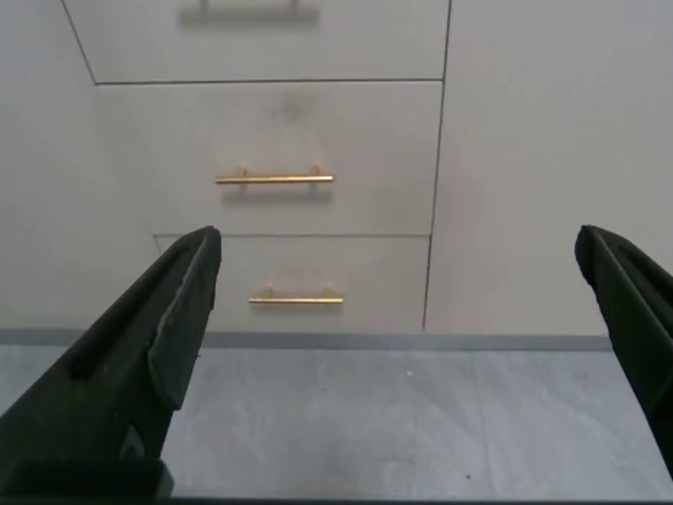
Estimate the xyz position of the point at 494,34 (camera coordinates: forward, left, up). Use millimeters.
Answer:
(486, -167, 231)

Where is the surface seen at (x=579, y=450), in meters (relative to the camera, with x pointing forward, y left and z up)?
(0.662, -0.353, -0.288)

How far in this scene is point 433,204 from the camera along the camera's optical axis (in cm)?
64.4

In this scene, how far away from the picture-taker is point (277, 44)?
0.514 metres

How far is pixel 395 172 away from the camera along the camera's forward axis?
614 millimetres

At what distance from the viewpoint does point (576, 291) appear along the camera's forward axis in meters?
0.744

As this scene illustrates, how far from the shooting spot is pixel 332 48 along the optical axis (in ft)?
1.677

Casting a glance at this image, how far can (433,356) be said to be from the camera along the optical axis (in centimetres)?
79.3

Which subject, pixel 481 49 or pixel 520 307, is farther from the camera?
pixel 520 307

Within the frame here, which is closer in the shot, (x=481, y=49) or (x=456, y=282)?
(x=481, y=49)

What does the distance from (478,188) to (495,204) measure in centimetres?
3.8

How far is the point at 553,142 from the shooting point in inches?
22.32

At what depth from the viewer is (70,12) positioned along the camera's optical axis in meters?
0.510

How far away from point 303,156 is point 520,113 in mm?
271

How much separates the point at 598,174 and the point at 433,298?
315mm

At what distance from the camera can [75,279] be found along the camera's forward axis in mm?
813

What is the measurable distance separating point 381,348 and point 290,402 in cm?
18.0

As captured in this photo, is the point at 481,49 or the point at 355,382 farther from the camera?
the point at 355,382

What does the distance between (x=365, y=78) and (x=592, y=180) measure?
0.328 metres

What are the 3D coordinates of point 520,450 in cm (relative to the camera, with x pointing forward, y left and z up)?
(67.6, -27.0, -29.1)

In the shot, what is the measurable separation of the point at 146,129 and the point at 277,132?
162 millimetres
